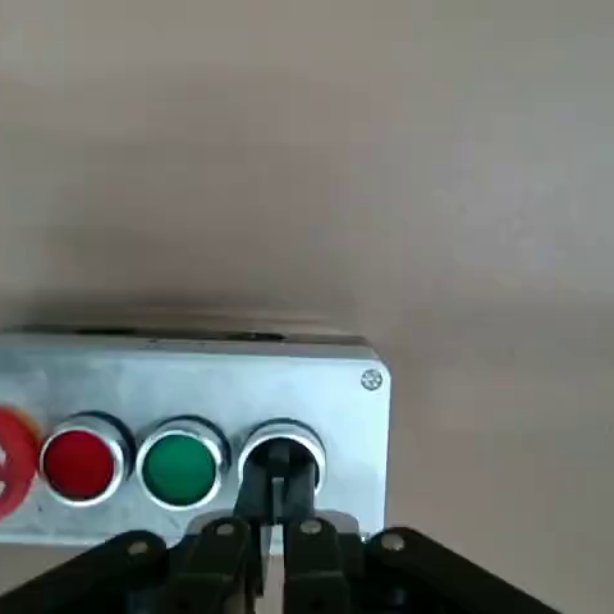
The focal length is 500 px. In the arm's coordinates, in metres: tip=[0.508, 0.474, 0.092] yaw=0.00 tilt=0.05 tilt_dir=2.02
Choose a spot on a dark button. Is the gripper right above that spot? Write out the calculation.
Dark button: pixel (280, 458)
Going straight down, the gripper lands at: (297, 412)
Offset right in the picture ≈ -0.001 m
Offset up in the picture ≈ 0.008 m, after correcting for the viewing angle (in raw pixels, the point is below the landing spot)
Picture right, in the arm's axes = (cos(yaw), sin(yaw)) = (cos(0.00), sin(0.00)) = (1.000, 0.000)
Picture up, in the arm's axes = (-sin(yaw), cos(yaw)) = (0.000, 1.000)
Move = offset right · picture right + offset up · picture up = -0.001 · (1.000, 0.000) + 0.008 · (0.000, 1.000) = (-0.001, 0.008) m
New position = tip + move = (0.508, 0.474) + (-0.001, 0.008) = (0.507, 0.482) m
Length of the move = √((-0.001)² + 0.008²) = 0.008 m
Lined up (within 0.02 m)? 0.008 < 0.02, so yes
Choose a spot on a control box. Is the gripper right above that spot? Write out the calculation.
Control box: pixel (145, 441)
Going straight down, the gripper lands at: (297, 412)
Offset right in the picture ≈ -0.044 m
Offset up in the picture ≈ 0.013 m, after correcting for the viewing angle (in raw pixels, the point is below the landing spot)
Picture right, in the arm's axes = (cos(yaw), sin(yaw)) = (cos(0.00), sin(0.00)) = (1.000, 0.000)
Picture up, in the arm's axes = (-sin(yaw), cos(yaw)) = (0.000, 1.000)
Move = offset right · picture right + offset up · picture up = -0.044 · (1.000, 0.000) + 0.013 · (0.000, 1.000) = (-0.044, 0.013) m
New position = tip + move = (0.508, 0.474) + (-0.044, 0.013) = (0.464, 0.487) m
Length of the move = √((-0.044)² + 0.013²) = 0.046 m
Lined up (within 0.02 m)? 0.046 ≥ 0.02, so no
